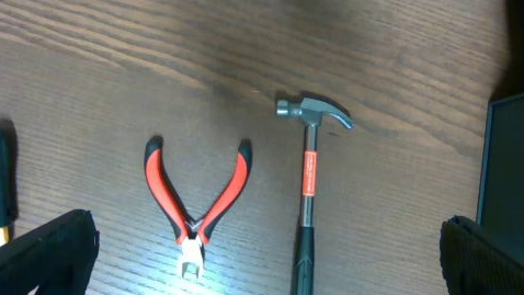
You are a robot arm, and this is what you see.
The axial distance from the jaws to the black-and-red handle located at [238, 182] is 156 millimetres.
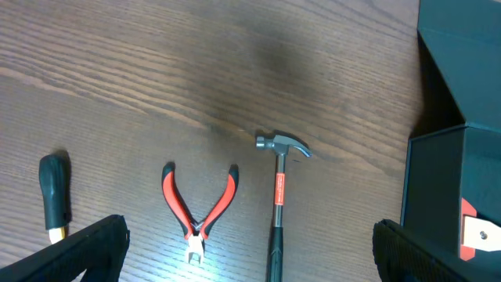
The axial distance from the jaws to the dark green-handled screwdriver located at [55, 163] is 156 millimetres.
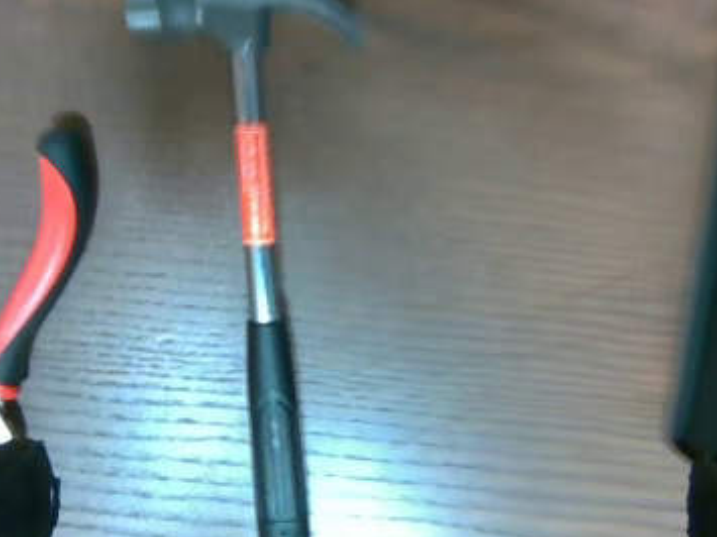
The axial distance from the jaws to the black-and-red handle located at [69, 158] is 108 millimetres.
